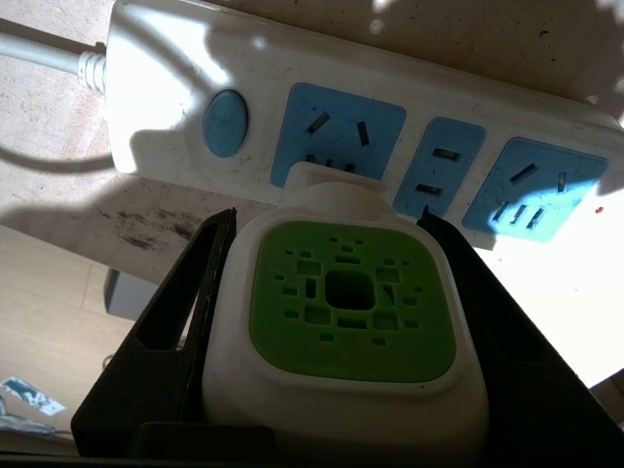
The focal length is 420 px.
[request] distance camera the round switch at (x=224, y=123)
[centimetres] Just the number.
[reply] 12.7
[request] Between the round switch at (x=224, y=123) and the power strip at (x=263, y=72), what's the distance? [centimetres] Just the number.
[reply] 1.9
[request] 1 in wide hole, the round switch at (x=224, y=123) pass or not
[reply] Yes.
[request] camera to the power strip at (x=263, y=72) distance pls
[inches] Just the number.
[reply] 4.7
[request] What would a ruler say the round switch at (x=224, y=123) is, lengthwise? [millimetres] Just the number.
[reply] 21
